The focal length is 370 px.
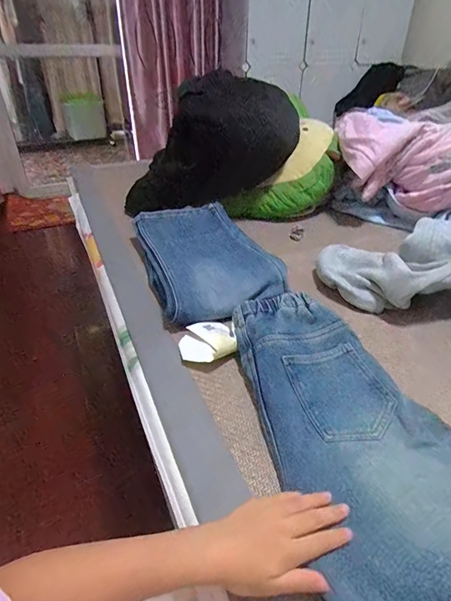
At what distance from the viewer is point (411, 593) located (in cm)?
30.5

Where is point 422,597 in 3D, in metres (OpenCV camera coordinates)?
(0.162, 0.245, 0.303)

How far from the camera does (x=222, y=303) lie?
619 mm

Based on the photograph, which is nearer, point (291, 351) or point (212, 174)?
point (291, 351)

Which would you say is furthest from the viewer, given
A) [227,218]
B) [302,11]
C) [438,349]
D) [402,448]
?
[302,11]

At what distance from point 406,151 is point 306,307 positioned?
1.978 feet

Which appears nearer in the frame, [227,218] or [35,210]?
[227,218]

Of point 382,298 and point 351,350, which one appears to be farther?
point 382,298

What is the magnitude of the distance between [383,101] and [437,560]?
106.28 inches

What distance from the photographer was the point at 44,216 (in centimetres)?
252.1

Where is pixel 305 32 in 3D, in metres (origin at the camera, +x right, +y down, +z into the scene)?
(0.504, -1.686, 2.310)

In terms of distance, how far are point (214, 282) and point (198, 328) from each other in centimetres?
10.0

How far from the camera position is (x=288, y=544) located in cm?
31.9

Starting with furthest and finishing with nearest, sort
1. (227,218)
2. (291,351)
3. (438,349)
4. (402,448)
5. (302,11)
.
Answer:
(302,11) → (227,218) → (438,349) → (291,351) → (402,448)

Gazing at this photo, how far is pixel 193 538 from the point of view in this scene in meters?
0.315

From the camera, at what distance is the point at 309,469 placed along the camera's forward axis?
392 mm

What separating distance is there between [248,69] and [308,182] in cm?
182.9

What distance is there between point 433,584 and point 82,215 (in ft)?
3.838

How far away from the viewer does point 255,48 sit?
227.2 cm

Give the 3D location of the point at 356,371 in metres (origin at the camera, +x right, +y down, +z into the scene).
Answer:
(0.178, 0.097, 0.499)

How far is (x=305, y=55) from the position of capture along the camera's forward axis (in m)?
2.384

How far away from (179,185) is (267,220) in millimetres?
255

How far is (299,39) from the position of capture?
7.617 ft
